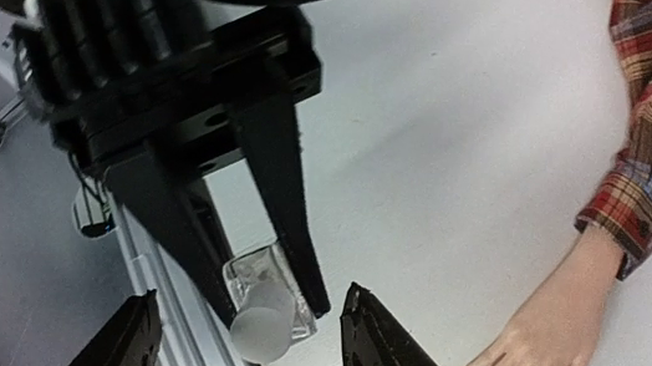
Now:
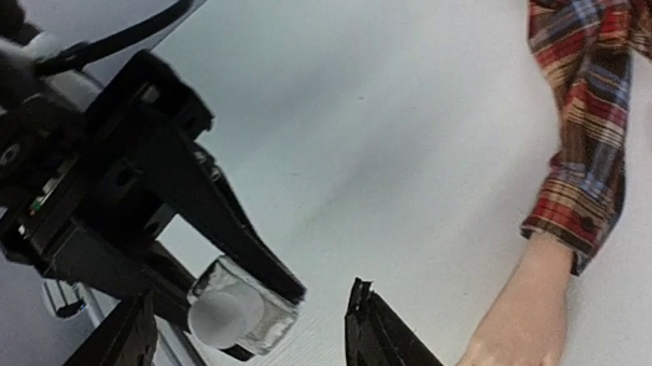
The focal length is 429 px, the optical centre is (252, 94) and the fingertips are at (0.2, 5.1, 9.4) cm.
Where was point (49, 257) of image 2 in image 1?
[101, 166]
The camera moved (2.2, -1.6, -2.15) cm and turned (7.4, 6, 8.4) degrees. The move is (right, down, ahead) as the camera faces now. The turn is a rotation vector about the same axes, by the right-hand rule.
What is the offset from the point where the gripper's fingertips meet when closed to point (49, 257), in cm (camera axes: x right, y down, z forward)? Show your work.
Same point in image 1: (101, 166)
Lens distortion: too large to triangulate
Estimated depth ≈ 13.3 cm
Right of the camera ≈ -7.2 cm
Down from the camera ≈ 5.8 cm
Offset = (right, down, depth) − fingertips = (-7.2, 5.8, 13.3) − (0.2, 5.1, 9.4) = (-7.4, 0.7, 3.9) cm
Between the fingers? no
